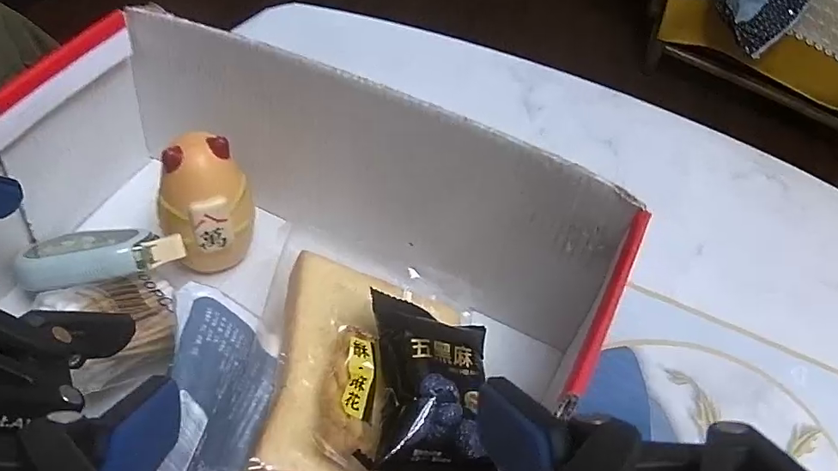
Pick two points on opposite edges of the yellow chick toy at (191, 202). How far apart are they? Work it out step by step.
True size ≈ 4.9 cm
Opposite edges: (156, 202), (254, 202)
Apparent size = 254 − 156 = 98 px
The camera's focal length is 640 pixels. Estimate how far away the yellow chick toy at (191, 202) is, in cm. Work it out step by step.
Distance from the camera = focal length × true size ÷ apparent size = 640 × 4.9 ÷ 98 = 32.0 cm
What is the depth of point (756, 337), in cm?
31.6
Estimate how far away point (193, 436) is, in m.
0.220
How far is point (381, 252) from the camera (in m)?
0.336
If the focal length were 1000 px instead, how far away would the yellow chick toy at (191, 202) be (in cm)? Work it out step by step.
Distance from the camera = focal length × true size ÷ apparent size = 1000 × 4.9 ÷ 98 = 50.0 cm
